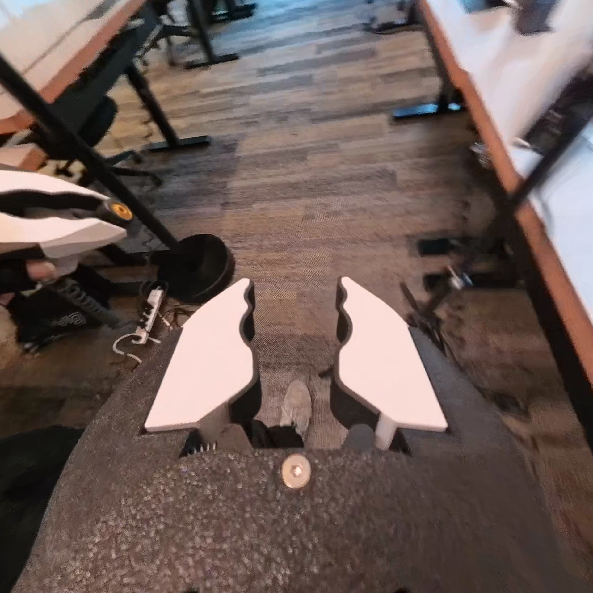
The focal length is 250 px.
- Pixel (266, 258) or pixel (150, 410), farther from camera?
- Looks like pixel (266, 258).
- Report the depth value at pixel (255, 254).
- 126.9 centimetres.
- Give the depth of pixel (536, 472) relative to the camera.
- Roughly 72.9 centimetres from the viewpoint.
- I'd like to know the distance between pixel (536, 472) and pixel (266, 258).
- That's roughly 121.9 centimetres.
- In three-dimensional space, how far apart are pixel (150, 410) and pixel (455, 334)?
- Approximately 108.6 centimetres.
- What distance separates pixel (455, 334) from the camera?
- Approximately 93.6 centimetres.
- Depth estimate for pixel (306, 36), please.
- 234.3 centimetres, roughly.
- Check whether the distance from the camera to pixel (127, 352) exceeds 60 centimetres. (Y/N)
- Y.
